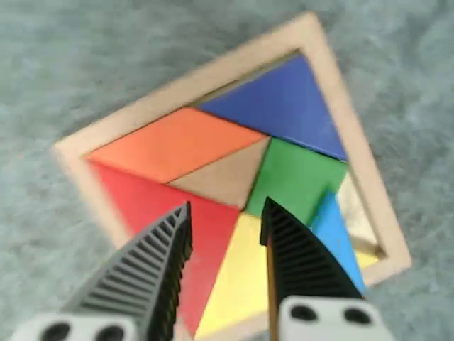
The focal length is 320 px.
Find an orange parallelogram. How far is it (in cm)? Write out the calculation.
Pixel: (178, 142)
Endpoints: (162, 118), (187, 173)
Size in pixels = √((187 - 162)² + (173 - 118)²) = 60 px
Physical size ≈ 2.6 cm
Distance from the camera = focal length · physical size / size in pixels = 320 · 2.6 / 60 = 13.9 cm
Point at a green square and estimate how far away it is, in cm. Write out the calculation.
Pixel: (294, 178)
Endpoints: (257, 173), (321, 197)
Size in pixels = √((321 - 257)² + (197 - 173)²) = 68 px
Physical size ≈ 3.1 cm
Distance from the camera = focal length · physical size / size in pixels = 320 · 3.1 / 68 = 14.6 cm
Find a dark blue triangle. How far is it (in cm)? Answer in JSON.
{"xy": [284, 106], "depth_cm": 13.5}
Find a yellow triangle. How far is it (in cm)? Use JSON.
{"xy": [237, 278], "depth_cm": 15.0}
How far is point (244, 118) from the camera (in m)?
0.14
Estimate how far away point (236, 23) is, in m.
0.13
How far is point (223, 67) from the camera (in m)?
0.13
